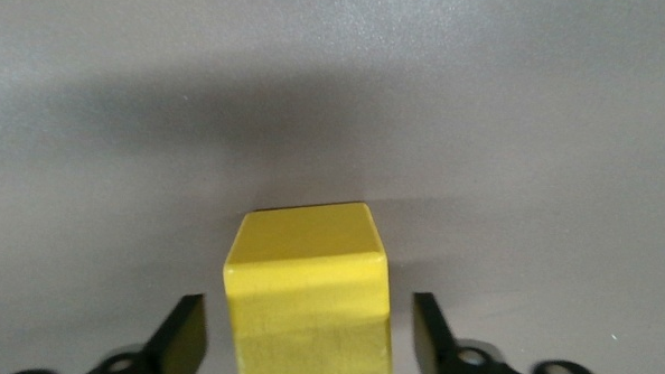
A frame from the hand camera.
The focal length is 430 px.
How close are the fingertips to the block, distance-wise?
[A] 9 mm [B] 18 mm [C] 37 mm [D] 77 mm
[C]
